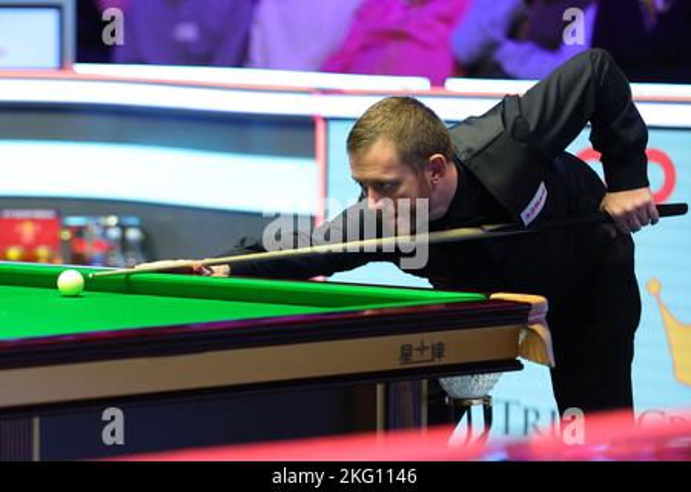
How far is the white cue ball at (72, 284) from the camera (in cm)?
622.7
